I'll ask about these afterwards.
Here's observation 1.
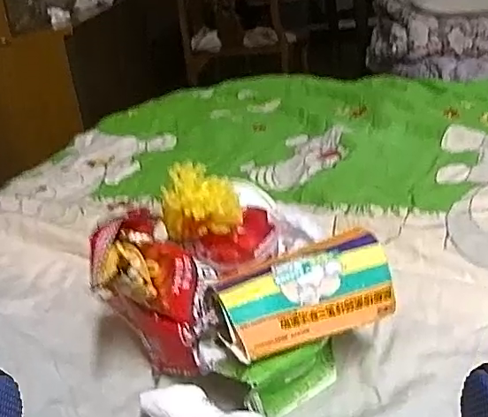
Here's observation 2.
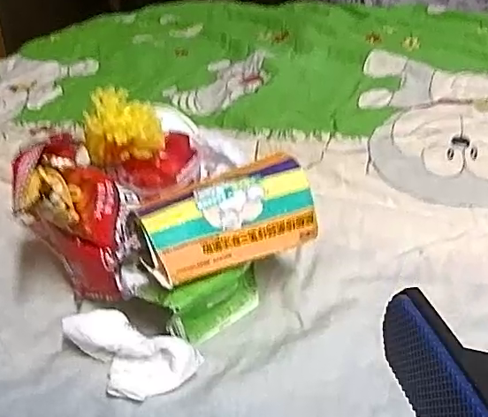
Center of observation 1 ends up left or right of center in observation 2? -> Left.
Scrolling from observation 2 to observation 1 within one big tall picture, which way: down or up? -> Up.
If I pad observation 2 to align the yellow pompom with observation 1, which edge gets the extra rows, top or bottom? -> Top.
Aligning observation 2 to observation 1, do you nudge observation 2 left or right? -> Right.
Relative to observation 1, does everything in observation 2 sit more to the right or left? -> Left.
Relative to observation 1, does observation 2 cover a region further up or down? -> Down.
